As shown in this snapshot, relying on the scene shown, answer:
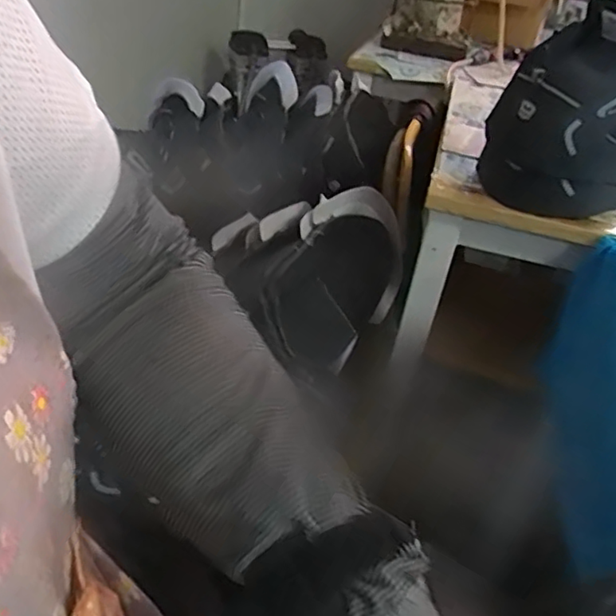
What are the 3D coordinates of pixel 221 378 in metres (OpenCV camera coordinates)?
(-0.040, 0.033, 0.279)

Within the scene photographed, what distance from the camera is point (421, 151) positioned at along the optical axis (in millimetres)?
975

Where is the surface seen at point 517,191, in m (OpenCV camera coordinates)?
(0.250, -0.139, 0.700)

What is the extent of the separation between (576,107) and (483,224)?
6.39 inches

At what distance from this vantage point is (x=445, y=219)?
2.302 ft

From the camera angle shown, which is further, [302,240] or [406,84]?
[406,84]

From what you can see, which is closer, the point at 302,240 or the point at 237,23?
the point at 302,240

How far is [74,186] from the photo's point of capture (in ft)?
0.808

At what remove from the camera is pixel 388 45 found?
1.297 meters

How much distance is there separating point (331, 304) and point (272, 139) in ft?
0.885

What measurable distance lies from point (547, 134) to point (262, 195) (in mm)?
417

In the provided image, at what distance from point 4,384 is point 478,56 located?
132.4 cm

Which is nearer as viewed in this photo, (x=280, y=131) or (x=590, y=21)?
(x=590, y=21)

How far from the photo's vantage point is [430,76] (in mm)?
1144

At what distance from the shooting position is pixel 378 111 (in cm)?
104.3

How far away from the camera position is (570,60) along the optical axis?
1.903 ft

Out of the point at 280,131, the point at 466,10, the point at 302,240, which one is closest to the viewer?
the point at 302,240

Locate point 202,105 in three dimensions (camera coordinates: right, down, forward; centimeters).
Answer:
(-15.9, -30.6, 89.3)

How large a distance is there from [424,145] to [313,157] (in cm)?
21.2

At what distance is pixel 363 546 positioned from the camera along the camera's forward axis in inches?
9.66

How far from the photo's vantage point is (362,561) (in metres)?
0.240

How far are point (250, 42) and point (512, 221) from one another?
1.333m

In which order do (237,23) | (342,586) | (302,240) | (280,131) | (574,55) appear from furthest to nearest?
1. (237,23)
2. (280,131)
3. (302,240)
4. (574,55)
5. (342,586)
